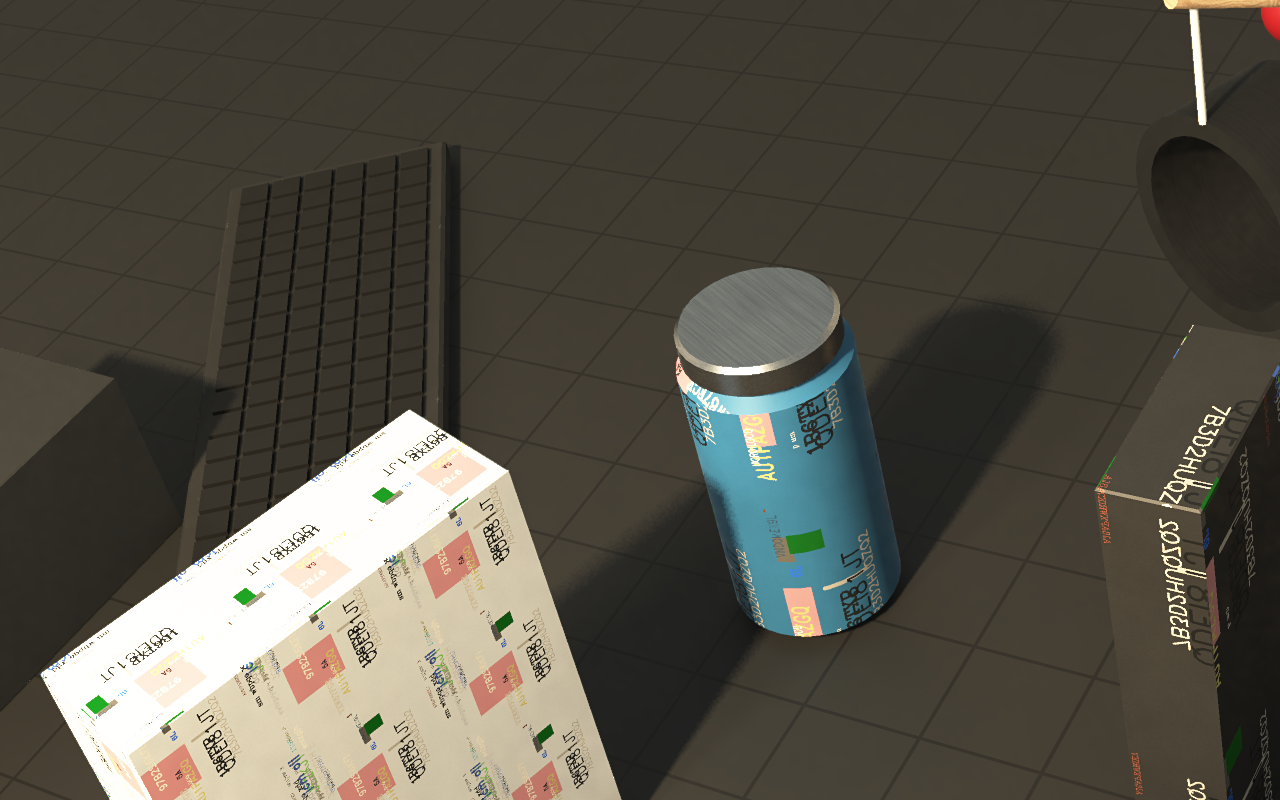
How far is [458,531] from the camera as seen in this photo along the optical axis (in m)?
0.805

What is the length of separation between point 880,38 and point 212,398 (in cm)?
44.2

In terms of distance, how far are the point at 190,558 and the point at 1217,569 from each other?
1.732 feet

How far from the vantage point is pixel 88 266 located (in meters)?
1.345

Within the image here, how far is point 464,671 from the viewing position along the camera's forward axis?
83.3 centimetres

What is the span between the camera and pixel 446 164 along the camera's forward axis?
4.344ft

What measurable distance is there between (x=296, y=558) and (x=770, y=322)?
222 millimetres

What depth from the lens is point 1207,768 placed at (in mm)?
812

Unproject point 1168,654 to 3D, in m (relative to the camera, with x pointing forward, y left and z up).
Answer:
(0.783, -0.178, -0.086)

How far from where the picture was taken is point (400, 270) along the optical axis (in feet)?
4.071

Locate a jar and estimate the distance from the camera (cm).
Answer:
[787, 450], 91.6 cm

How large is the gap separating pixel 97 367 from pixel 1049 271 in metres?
0.514

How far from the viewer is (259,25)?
152.6 centimetres

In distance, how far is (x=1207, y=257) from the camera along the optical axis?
3.055ft

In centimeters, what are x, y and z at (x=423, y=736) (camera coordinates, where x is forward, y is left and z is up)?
(83.2, 7.8, -12.1)

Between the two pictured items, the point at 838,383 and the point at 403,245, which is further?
the point at 403,245

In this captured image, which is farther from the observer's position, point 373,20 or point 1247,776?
point 373,20

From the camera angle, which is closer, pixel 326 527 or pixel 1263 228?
pixel 326 527
